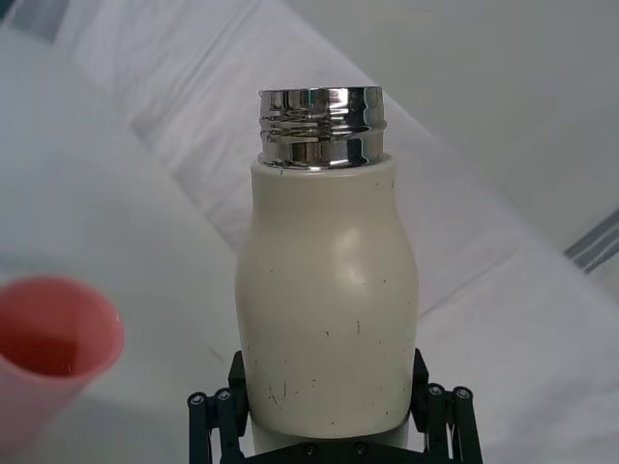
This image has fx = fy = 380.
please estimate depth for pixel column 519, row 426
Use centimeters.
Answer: 47.9
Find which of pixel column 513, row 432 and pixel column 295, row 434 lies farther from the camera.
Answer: pixel column 513, row 432
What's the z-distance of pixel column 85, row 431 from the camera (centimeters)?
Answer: 24.6
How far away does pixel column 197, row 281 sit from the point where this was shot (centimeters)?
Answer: 44.8
